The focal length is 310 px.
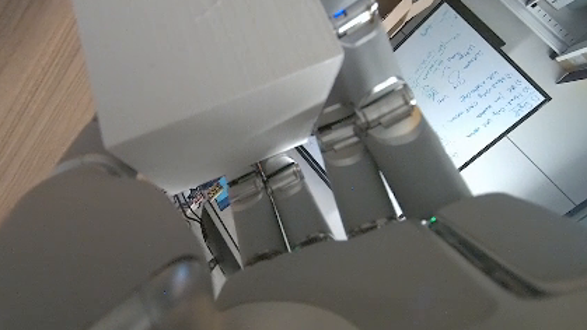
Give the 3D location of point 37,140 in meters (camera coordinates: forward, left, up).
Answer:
(0.282, 0.269, 0.024)

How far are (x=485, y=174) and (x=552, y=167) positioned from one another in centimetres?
36.1

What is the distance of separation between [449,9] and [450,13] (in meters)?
0.025

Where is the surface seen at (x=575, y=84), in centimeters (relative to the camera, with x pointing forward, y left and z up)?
(228.8, -169.9, 46.2)

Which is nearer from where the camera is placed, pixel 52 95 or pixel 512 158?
pixel 52 95

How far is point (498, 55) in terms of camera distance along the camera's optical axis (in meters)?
2.070

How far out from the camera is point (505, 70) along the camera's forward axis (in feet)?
6.800

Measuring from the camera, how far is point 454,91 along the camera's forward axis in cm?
211.4

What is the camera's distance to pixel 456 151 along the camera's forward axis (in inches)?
84.35

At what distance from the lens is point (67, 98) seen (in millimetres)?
277

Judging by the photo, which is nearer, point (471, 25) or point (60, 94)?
point (60, 94)

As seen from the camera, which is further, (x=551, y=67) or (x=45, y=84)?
(x=551, y=67)

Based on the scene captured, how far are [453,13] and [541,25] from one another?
1.561 ft

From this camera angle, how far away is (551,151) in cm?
234.0

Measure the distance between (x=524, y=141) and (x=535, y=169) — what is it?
18.1 cm

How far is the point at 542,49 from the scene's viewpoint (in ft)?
7.375

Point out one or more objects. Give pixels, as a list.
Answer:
- white cube (199, 28)

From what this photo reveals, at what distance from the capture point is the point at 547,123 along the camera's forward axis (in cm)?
232.7
